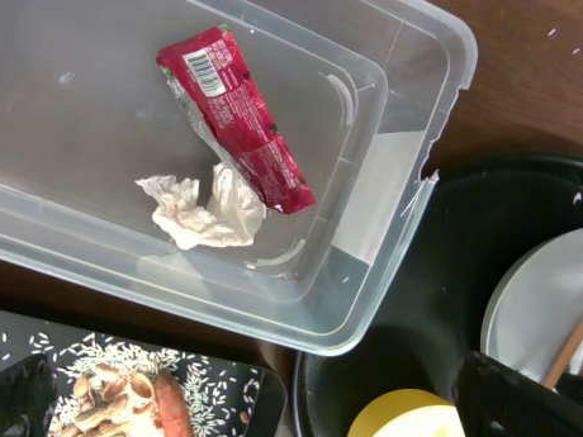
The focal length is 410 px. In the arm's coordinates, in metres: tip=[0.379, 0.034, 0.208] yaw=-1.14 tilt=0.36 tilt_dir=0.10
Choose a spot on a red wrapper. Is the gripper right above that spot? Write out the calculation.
Red wrapper: at (202, 61)
Going straight down, the gripper lands at: (223, 247)
Error right in the picture: about -0.014 m
Error up in the picture: about 0.123 m
Picture right, in the arm's axes = (cos(yaw), sin(yaw)) = (cos(-1.14), sin(-1.14)) = (0.418, -0.909)
Picture up, in the arm's axes = (-sin(yaw), cos(yaw)) = (0.909, 0.418)
Move = error right * picture right + error up * picture up = -0.014 * (0.418, -0.909) + 0.123 * (0.909, 0.418) = (0.106, 0.064) m
Goal = tip + move = (0.379, 0.034) + (0.106, 0.064) = (0.485, 0.098) m
Distance to move = sqrt(0.106^2 + 0.064^2) = 0.124 m
Lined up (within 0.02 m)? 0.124 >= 0.02, so no
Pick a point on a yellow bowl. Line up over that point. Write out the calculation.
Yellow bowl: at (407, 423)
Going straight down, the gripper lands at: (223, 247)
Error right in the picture: about 0.135 m
Error up in the picture: about -0.132 m
Picture right, in the arm's axes = (cos(yaw), sin(yaw)) = (cos(-1.14), sin(-1.14)) = (0.418, -0.909)
Picture up, in the arm's axes = (-sin(yaw), cos(yaw)) = (0.909, 0.418)
Move = error right * picture right + error up * picture up = 0.135 * (0.418, -0.909) + (-0.132) * (0.909, 0.418) = (-0.064, -0.178) m
Goal = tip + move = (0.379, 0.034) + (-0.064, -0.178) = (0.315, -0.144) m
Distance to move = sqrt((-0.064)^2 + (-0.178)^2) = 0.189 m
Lined up before moving (within 0.02 m)? 0.189 >= 0.02, so no
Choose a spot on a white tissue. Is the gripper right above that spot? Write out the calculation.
White tissue: at (222, 226)
Going straight down, the gripper lands at: (223, 247)
Error right in the picture: about -0.001 m
Error up in the picture: about 0.015 m
Picture right, in the arm's axes = (cos(yaw), sin(yaw)) = (cos(-1.14), sin(-1.14)) = (0.418, -0.909)
Picture up, in the arm's axes = (-sin(yaw), cos(yaw)) = (0.909, 0.418)
Move = error right * picture right + error up * picture up = -0.001 * (0.418, -0.909) + 0.015 * (0.909, 0.418) = (0.013, 0.007) m
Goal = tip + move = (0.379, 0.034) + (0.013, 0.007) = (0.392, 0.041) m
Distance to move = sqrt(0.013^2 + 0.007^2) = 0.015 m
Lined up (within 0.02 m)? 0.015 < 0.02, so yes
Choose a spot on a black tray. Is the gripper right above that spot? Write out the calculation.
Black tray: at (506, 204)
Going straight down, the gripper lands at: (223, 247)
Error right in the picture: about 0.232 m
Error up in the picture: about 0.028 m
Picture right, in the arm's axes = (cos(yaw), sin(yaw)) = (cos(-1.14), sin(-1.14)) = (0.418, -0.909)
Picture up, in the arm's axes = (-sin(yaw), cos(yaw)) = (0.909, 0.418)
Move = error right * picture right + error up * picture up = 0.232 * (0.418, -0.909) + 0.028 * (0.909, 0.418) = (0.122, -0.199) m
Goal = tip + move = (0.379, 0.034) + (0.122, -0.199) = (0.501, -0.165) m
Distance to move = sqrt(0.122^2 + (-0.199)^2) = 0.233 m
Lined up (within 0.02 m)? 0.233 >= 0.02, so no
